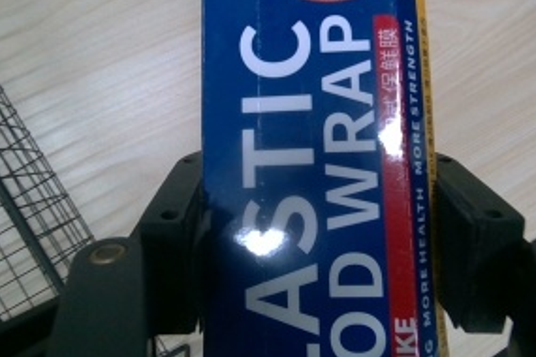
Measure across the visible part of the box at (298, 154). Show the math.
Actual span: about 4.5 cm
Edges: (204, 154), (431, 154)
Apparent span = 431 - 204 = 227 px
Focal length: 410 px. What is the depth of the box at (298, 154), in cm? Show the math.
Depth = focal length * actual span / apparent span = 410 * 4.5 / 227 = 8.1 cm
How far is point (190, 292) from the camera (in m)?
0.074
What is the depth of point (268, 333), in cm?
7.6
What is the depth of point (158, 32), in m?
0.267
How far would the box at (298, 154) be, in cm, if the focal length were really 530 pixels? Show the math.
Depth = focal length * actual span / apparent span = 530 * 4.5 / 227 = 10.5 cm
